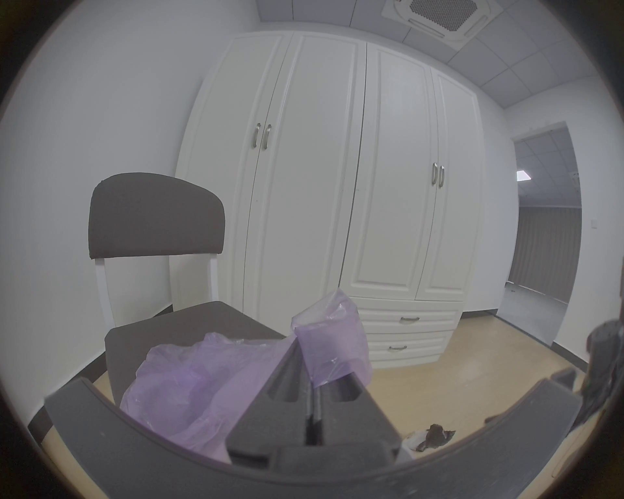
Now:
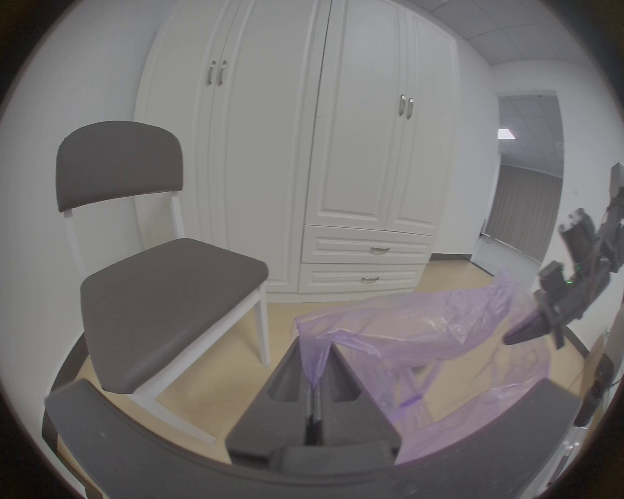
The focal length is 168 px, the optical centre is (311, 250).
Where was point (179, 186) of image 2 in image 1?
[219, 250]
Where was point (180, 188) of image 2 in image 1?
[220, 251]
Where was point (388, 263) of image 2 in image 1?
[416, 331]
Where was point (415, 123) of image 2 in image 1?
[446, 191]
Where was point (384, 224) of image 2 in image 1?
[415, 294]
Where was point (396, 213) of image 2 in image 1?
[427, 283]
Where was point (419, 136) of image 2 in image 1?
[450, 204]
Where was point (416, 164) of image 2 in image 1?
[447, 233]
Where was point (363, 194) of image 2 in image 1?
[396, 265]
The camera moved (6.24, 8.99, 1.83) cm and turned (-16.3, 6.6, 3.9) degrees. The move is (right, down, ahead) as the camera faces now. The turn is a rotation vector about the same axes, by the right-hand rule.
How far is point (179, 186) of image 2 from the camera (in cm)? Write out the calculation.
Same point in image 1: (219, 250)
Lens distortion: too large to triangulate
Depth: about 43.4 cm
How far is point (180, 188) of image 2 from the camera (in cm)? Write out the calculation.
Same point in image 1: (220, 251)
Lens distortion: too large to triangulate
Depth: about 44.4 cm
